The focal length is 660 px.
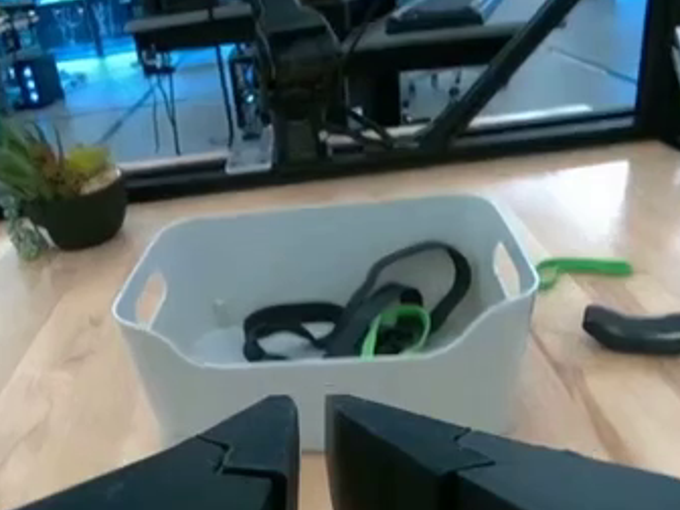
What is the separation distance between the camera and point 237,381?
11.61 inches

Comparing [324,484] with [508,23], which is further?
[508,23]

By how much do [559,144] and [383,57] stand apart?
519 mm

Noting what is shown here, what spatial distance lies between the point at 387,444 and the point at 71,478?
287mm

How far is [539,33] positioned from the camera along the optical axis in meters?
0.68

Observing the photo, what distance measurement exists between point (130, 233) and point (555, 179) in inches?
15.72

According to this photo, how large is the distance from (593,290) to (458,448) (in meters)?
0.40

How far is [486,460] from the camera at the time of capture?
0.223 feet

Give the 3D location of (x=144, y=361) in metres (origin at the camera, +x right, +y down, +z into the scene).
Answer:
(-0.093, 0.050, 0.299)

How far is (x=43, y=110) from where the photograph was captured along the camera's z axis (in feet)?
13.06

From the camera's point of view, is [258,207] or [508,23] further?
[508,23]

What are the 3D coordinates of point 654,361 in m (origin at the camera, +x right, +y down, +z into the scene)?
(0.166, 0.058, 0.373)

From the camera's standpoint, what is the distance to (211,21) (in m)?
1.18

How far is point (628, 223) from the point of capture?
1.765 feet

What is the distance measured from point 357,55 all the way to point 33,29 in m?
3.57

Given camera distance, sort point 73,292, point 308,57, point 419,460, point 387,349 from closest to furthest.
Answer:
point 419,460
point 387,349
point 73,292
point 308,57

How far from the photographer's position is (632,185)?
613mm

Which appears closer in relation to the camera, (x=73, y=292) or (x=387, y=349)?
(x=387, y=349)

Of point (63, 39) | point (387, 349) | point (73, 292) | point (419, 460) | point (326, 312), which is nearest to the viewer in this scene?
point (419, 460)

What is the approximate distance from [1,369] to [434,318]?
0.934ft

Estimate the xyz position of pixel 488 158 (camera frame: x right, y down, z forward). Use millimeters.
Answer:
(149, -97, 711)

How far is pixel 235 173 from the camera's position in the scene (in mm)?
693

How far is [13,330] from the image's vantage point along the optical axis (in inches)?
17.92
